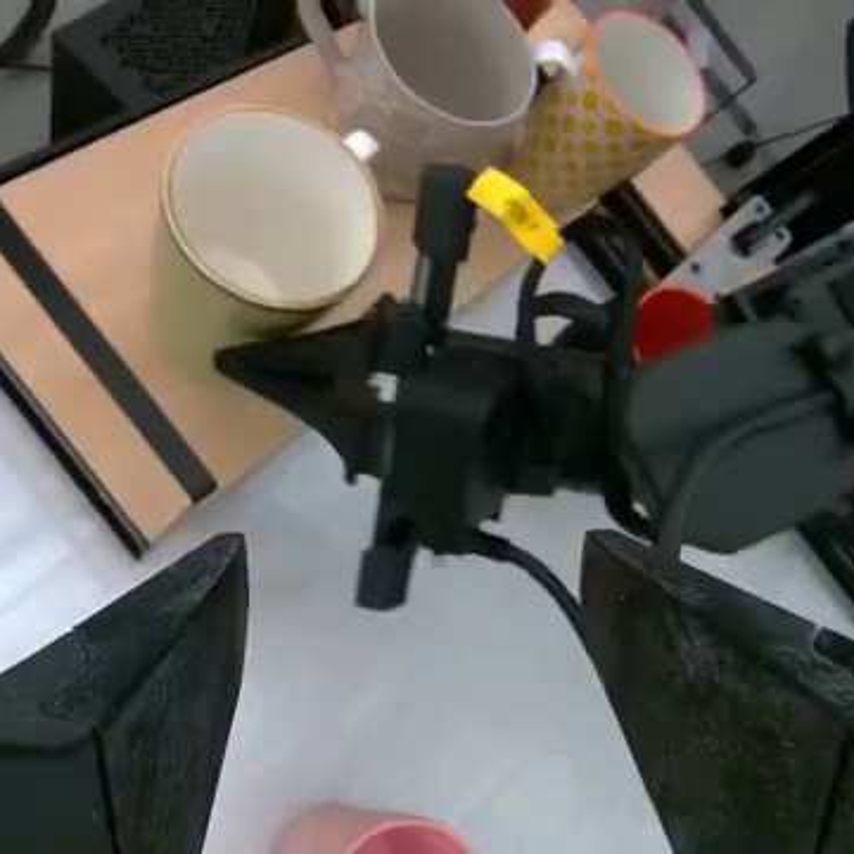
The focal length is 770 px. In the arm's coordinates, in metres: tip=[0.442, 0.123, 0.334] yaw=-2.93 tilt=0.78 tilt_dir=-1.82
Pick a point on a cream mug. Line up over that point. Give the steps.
Cream mug: at (269, 240)
Going straight down, the gripper lands at: (111, 666)
Error right in the image ≈ 0.030 m
Error up in the image ≈ 0.169 m
Image right, in the arm's axes = (cos(yaw), sin(yaw)) = (cos(-2.93), sin(-2.93)) = (-0.978, -0.210)
Image up, in the arm's axes = (-sin(yaw), cos(yaw)) = (0.210, -0.978)
Move = error right × image right + error up × image up = 0.030 × (-0.978, -0.210) + 0.169 × (0.210, -0.978) = (0.006, -0.172) m
Target = tip + move = (0.442, 0.123) + (0.006, -0.172) = (0.448, -0.049) m
Length of the move = √(0.006² + (-0.172)²) = 0.172 m
Lined up already (within 0.02 m)? 0.172 ≥ 0.02, so no
